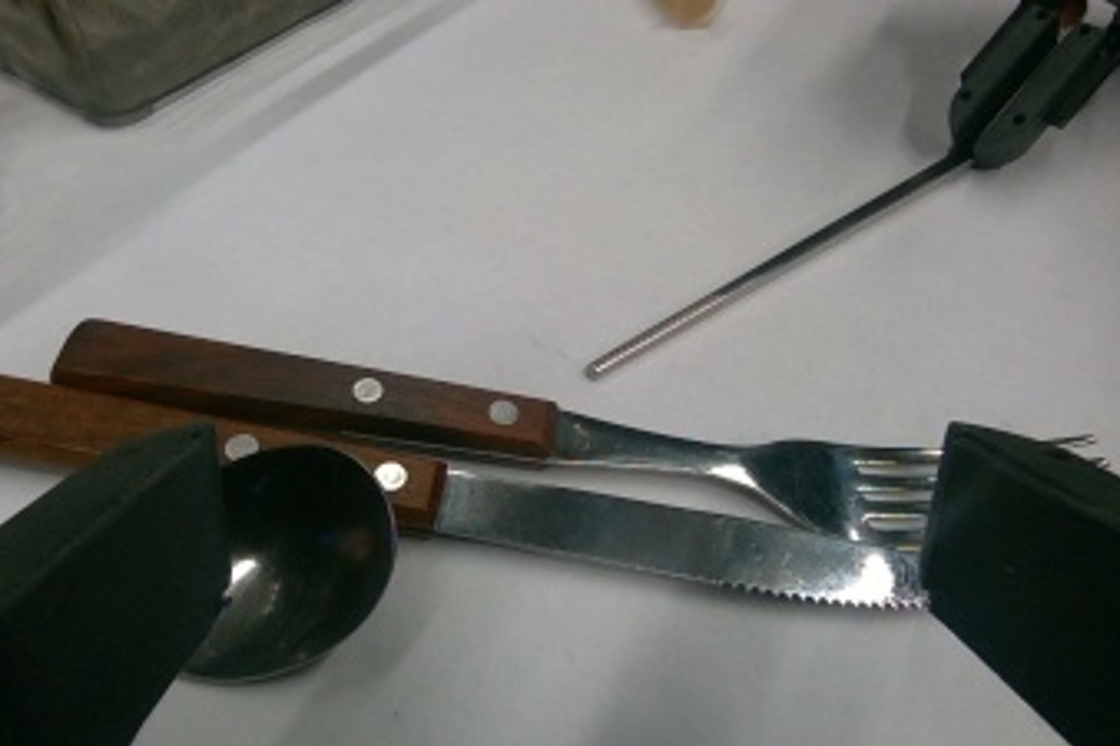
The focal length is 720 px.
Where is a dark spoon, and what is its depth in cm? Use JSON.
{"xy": [293, 555], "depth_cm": 11.6}
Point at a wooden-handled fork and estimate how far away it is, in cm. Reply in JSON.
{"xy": [730, 462], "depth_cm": 14.6}
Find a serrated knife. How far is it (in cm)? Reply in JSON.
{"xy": [634, 538], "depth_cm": 13.3}
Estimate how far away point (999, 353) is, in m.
0.179
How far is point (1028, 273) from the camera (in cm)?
19.8
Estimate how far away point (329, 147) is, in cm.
20.0
